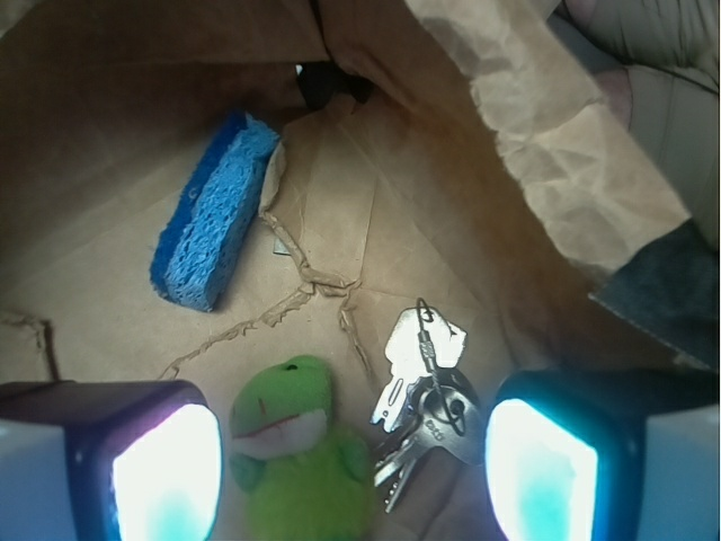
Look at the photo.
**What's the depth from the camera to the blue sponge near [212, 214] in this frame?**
127 mm

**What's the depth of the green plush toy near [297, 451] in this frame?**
114 mm

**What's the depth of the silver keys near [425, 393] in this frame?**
148 mm

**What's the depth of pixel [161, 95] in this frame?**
140 mm

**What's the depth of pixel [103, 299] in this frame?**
139 mm

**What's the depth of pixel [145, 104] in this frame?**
139 mm

